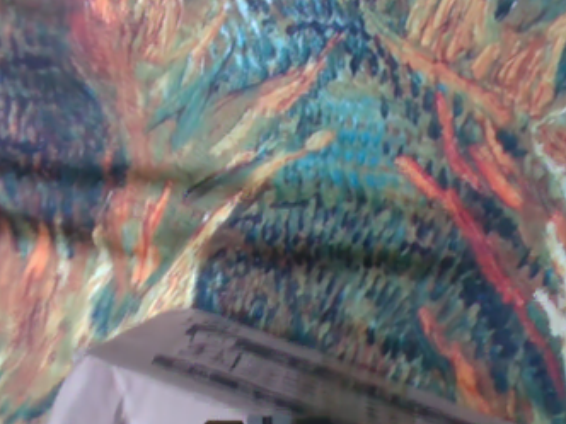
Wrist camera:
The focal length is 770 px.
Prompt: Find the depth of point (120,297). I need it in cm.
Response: Close to 41.1 centimeters.

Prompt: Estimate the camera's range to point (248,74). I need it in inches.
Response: Estimated at 15.9 inches.

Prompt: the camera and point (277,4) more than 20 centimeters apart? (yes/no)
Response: yes

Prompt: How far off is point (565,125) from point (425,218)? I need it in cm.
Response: That's roughly 8.4 centimeters.

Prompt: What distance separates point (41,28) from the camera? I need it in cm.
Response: It's about 40.9 centimeters away.

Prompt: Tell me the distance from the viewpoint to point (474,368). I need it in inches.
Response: Around 15.5 inches.

